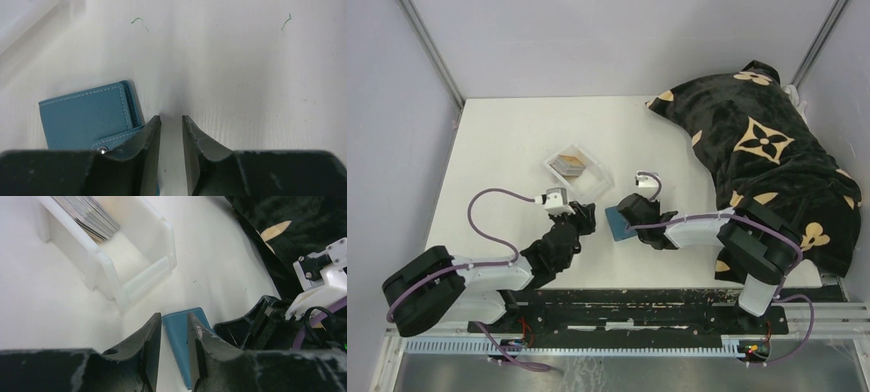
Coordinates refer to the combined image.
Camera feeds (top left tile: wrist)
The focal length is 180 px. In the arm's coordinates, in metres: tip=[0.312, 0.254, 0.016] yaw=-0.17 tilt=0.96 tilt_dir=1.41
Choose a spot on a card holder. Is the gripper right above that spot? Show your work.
Card holder: at (86, 116)
Where the gripper would land: (171, 118)
Offset right in the image ≈ -0.068 m
Offset up in the image ≈ 0.001 m
Image right, in the arm's axes = (cos(yaw), sin(yaw)) = (cos(-0.17), sin(-0.17)) = (0.986, -0.169)
Image up, in the arm's axes = (-sin(yaw), cos(yaw)) = (0.169, 0.986)
Move = offset right × image right + offset up × image up = -0.068 × (0.986, -0.169) + 0.001 × (0.169, 0.986) = (-0.067, 0.012) m
Target = tip + move = (0.312, 0.254) + (-0.067, 0.012) = (0.245, 0.266) m
Distance to move = √((-0.067)² + 0.012²) = 0.068 m
Lined up (within 0.02 m)? 0.068 ≥ 0.02, so no
